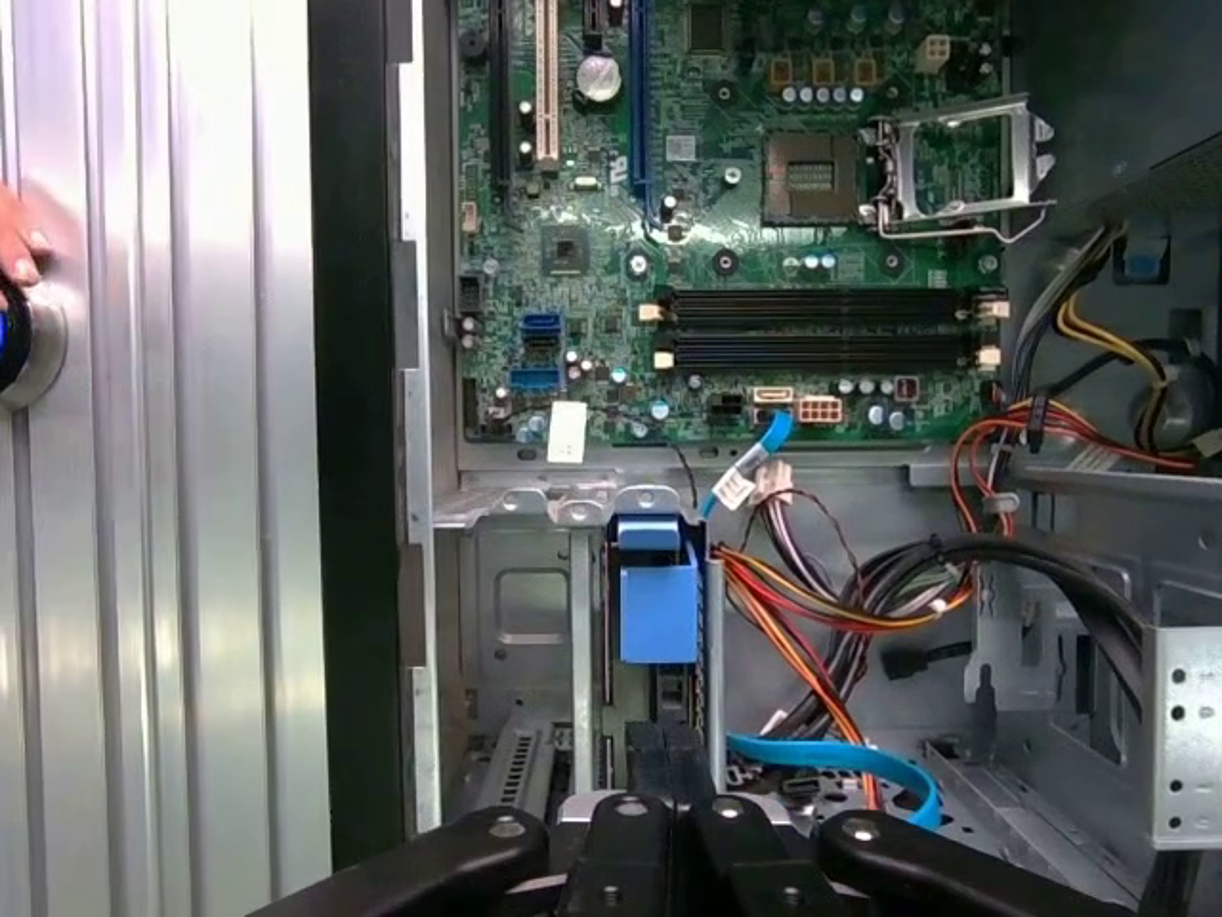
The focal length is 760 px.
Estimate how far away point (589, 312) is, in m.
0.337
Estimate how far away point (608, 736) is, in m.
0.209
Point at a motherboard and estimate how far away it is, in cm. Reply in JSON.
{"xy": [680, 170], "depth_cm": 33.5}
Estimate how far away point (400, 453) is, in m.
0.188
